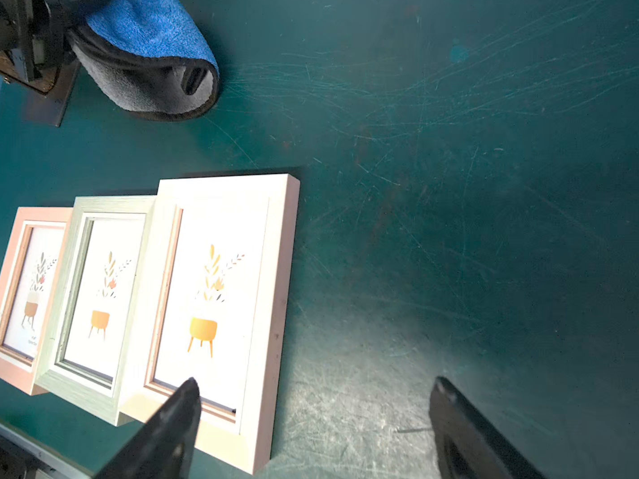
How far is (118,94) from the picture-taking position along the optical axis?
0.270 meters

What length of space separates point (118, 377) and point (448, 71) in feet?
1.179

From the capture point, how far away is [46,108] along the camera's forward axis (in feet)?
1.494

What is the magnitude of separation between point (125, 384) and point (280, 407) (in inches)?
5.84

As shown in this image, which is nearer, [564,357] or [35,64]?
[564,357]

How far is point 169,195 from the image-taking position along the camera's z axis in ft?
0.923

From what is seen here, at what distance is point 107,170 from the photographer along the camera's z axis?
0.358 m

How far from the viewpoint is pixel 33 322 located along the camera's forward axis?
35.6cm

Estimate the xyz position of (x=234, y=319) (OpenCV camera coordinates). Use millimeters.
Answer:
(-69, 59, 240)

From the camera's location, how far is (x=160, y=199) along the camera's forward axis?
0.935 feet

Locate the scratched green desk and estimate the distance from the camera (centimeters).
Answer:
[484, 186], 19.4 centimeters

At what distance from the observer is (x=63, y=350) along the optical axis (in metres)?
0.317

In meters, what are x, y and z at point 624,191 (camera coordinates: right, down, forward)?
(0.162, -0.024, 0.167)

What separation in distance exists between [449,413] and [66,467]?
396 mm

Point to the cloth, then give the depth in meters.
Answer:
(153, 27), 0.252 meters

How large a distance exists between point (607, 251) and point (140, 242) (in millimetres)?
360

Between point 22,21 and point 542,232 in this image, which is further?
point 22,21

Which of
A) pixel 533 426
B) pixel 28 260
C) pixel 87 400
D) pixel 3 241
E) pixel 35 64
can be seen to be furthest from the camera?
pixel 3 241

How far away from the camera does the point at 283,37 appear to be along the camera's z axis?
0.282m
